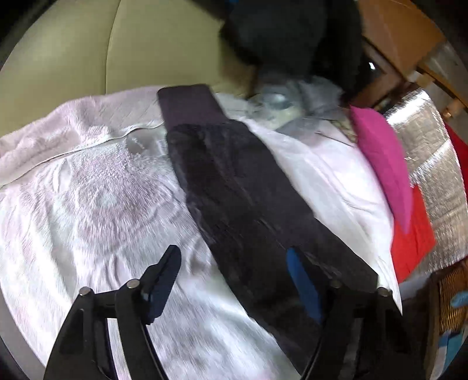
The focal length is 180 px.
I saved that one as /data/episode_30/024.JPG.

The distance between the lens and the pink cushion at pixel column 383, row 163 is 14.2 inches.
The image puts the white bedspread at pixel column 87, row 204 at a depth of 4.5 inches.
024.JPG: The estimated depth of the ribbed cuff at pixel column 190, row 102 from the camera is 7.9 inches.
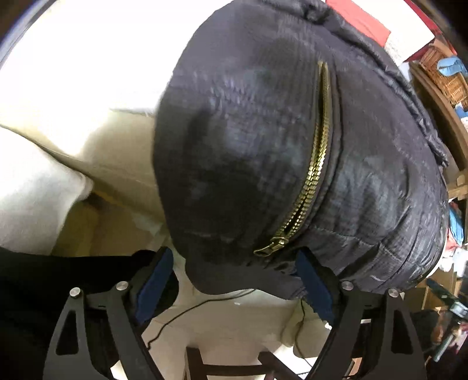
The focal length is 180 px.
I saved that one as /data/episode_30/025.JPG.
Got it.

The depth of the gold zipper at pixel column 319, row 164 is 3.8 inches.
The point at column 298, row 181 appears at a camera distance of 3.9 inches.
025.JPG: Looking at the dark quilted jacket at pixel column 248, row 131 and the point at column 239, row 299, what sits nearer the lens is the dark quilted jacket at pixel column 248, row 131.
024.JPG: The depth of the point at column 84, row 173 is 4.7 inches.
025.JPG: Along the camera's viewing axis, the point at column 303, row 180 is 3.9 inches out.
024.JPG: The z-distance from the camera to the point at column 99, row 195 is 4.8 inches.
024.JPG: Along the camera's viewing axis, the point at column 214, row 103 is 8.5 inches out.
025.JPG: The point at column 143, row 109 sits 3.7 inches from the camera.
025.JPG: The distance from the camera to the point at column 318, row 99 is 3.5 inches.
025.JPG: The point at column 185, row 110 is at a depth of 3.4 inches.
